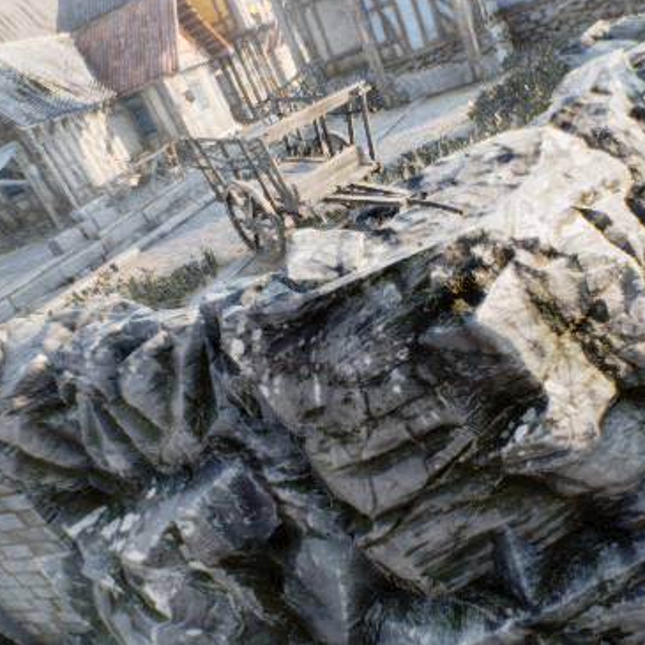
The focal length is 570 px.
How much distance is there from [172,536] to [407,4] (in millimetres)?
13136

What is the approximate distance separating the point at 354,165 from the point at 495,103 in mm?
4224

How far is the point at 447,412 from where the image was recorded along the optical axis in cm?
587

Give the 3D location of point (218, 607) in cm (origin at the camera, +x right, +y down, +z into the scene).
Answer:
(-133, 369, 767)

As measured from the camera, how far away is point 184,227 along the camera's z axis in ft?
40.1

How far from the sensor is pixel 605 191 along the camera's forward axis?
6005 mm

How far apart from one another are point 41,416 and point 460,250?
615cm

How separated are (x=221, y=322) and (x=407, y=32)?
11325 millimetres

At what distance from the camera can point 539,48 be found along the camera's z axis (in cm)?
1358

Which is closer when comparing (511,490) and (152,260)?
(511,490)

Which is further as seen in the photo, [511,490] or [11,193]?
[11,193]

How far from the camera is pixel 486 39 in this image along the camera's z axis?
13290 millimetres

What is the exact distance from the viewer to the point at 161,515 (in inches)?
292

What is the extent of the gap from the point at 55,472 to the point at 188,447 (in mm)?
2736

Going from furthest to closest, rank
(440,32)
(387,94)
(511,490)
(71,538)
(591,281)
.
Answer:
(387,94)
(440,32)
(71,538)
(511,490)
(591,281)

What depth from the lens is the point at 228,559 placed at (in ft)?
24.2

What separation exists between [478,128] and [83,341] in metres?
6.78

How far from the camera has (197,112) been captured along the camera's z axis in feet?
78.6

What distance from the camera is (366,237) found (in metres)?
6.21

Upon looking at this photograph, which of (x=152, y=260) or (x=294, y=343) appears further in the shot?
(x=152, y=260)

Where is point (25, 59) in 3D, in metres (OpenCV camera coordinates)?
(-11.08, -9.94, 21.49)

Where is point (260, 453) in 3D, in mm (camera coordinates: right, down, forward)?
(-711, 1539, 6869)

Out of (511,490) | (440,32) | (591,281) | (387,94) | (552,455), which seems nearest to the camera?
(591,281)
